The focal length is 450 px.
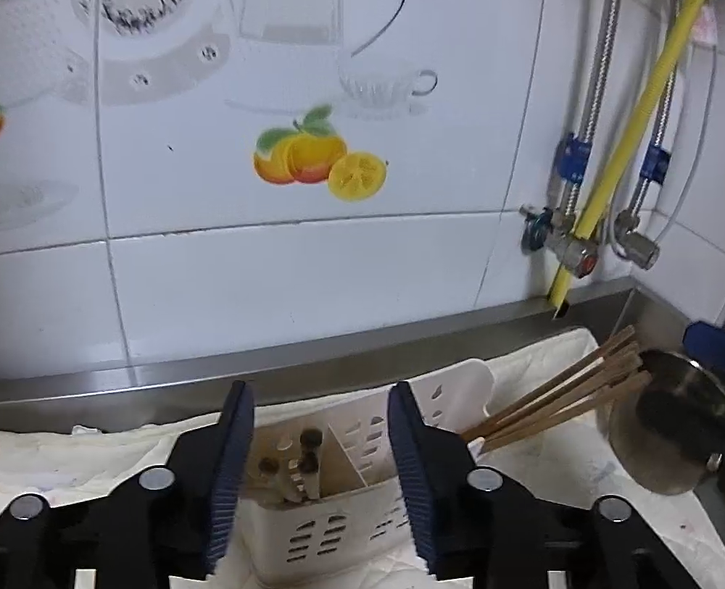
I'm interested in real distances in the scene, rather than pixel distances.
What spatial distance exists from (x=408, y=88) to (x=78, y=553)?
31.6 centimetres

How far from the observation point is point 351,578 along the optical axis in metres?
0.30

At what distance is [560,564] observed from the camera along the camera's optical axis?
2.78 inches

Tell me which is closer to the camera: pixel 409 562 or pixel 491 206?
pixel 409 562

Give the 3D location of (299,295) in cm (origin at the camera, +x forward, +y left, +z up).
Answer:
(35.0, 4.9, -0.1)

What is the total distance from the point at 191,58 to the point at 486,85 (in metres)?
0.22

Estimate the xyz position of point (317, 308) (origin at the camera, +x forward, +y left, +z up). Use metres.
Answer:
(0.365, 0.037, -0.012)

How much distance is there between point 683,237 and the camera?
505mm

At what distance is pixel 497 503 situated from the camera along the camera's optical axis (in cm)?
7.7

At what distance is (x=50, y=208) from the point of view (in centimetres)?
22.6

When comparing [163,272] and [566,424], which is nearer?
[163,272]

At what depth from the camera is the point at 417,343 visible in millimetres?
409

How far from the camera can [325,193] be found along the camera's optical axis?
1.021 feet

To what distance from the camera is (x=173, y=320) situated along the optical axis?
0.31 metres

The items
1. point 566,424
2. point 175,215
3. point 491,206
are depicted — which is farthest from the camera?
point 566,424

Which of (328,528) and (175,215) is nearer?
(328,528)

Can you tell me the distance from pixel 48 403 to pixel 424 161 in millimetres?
343

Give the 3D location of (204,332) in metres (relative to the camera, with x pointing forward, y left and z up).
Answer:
(0.329, 0.122, -0.030)

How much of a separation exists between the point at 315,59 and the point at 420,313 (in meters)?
0.25

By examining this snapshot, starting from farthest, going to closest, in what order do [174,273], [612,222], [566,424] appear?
[566,424]
[612,222]
[174,273]

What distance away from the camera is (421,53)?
28.2 cm

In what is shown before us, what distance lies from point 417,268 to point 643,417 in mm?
304

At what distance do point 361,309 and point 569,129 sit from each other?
0.27 meters
